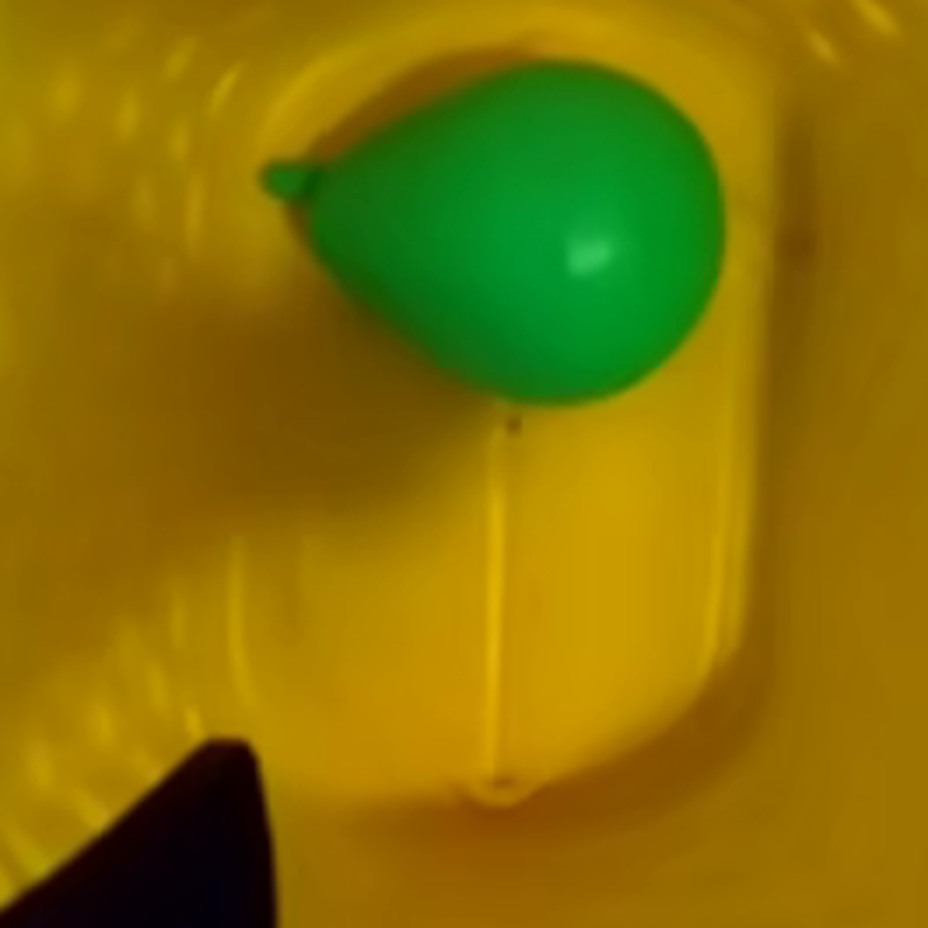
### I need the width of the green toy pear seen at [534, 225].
approximately 7.0 centimetres

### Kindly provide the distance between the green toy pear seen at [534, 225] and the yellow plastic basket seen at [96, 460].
approximately 9.0 centimetres

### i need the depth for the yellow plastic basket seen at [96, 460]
approximately 23.5 centimetres

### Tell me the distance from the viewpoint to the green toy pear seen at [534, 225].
approximately 22.8 centimetres

